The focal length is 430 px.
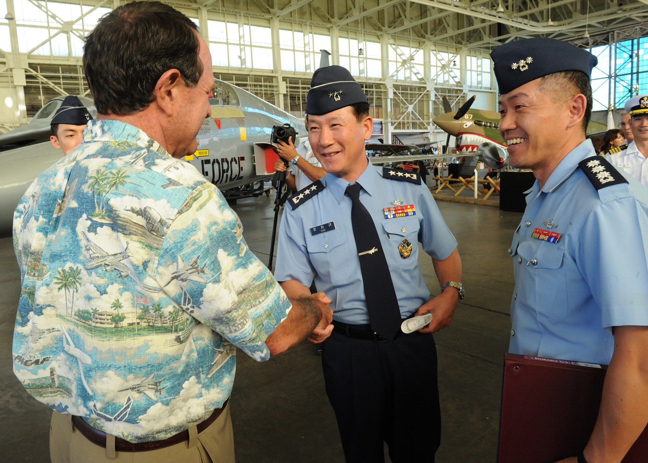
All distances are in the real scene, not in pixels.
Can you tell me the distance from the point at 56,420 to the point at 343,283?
3.34ft

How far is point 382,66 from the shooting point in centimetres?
2761

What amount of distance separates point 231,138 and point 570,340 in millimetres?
6101

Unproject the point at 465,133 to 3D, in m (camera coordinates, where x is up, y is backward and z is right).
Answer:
(3.59, -15.71, 5.14)

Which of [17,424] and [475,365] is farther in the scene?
[475,365]

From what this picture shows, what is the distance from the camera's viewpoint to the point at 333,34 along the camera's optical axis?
25047 millimetres

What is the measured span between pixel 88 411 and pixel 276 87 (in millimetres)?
23711

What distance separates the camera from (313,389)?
310cm

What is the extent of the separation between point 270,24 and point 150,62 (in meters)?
24.6

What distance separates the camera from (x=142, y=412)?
3.28 ft

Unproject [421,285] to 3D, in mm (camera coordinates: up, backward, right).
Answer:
(-227, -1819, 409)

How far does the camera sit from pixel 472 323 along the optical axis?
407 centimetres

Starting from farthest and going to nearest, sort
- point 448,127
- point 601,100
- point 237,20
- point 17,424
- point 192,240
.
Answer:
point 601,100 → point 237,20 → point 448,127 → point 17,424 → point 192,240

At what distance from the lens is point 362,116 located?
181 cm

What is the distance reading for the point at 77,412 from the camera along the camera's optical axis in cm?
105

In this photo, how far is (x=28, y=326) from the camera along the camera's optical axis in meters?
1.09

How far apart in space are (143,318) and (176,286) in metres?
0.11

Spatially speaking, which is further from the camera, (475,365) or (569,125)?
(475,365)

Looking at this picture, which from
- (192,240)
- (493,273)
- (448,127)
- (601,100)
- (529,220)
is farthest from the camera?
(601,100)

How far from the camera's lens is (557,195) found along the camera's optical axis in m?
1.23

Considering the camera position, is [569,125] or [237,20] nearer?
[569,125]

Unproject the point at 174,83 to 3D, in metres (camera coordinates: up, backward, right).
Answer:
(0.36, -1.04, -0.36)

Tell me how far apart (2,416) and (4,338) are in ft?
5.05
